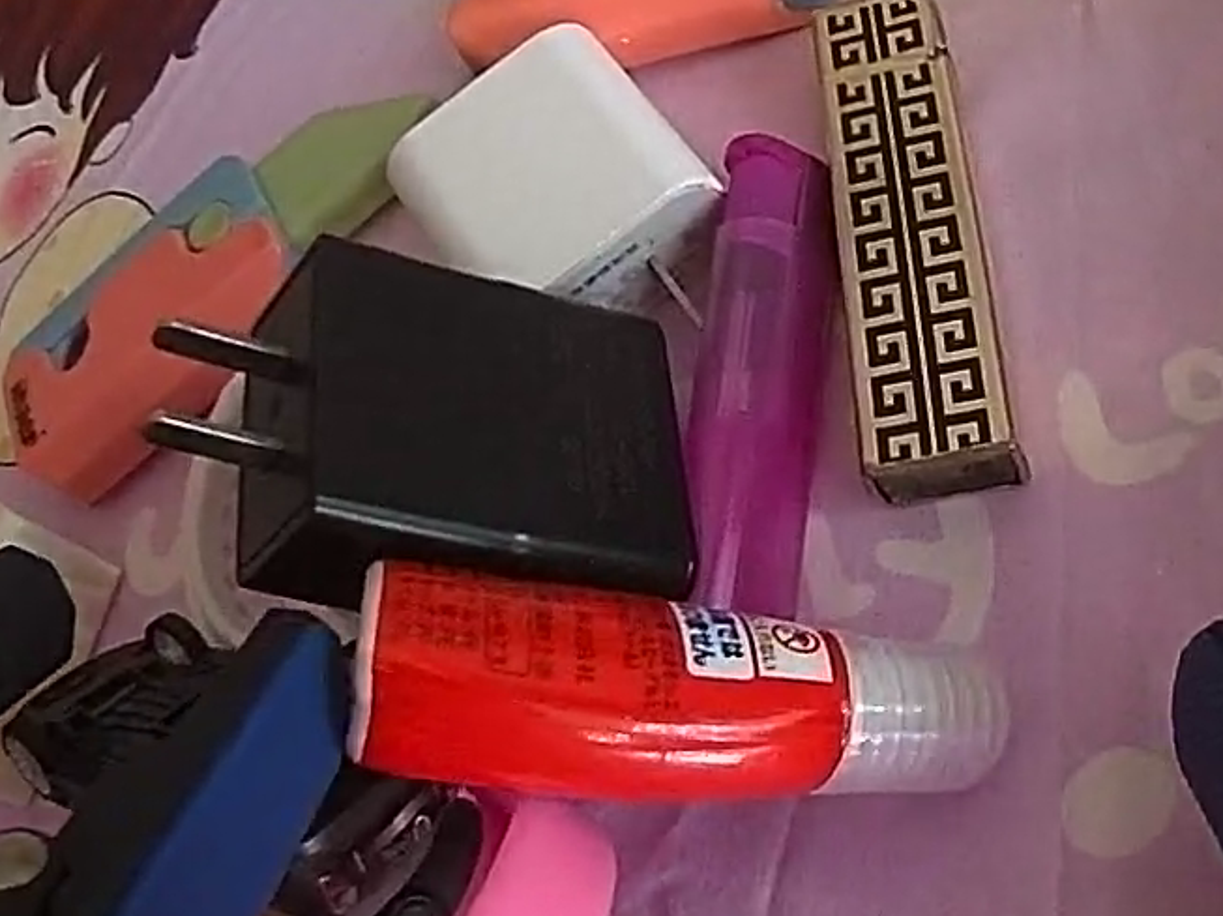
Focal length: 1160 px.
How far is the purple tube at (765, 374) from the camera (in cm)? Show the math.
Physical size ≈ 1.8 cm
Opposite edges: (694, 365), (824, 383)
Apparent size = sqrt((824 - 694)^2 + (383 - 365)^2) = 131 px
Depth = focal length * physical size / apparent size = 1160 * 1.8 / 131 = 15.9 cm
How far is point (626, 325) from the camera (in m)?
0.15
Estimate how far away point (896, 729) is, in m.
0.12
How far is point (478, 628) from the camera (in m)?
0.11
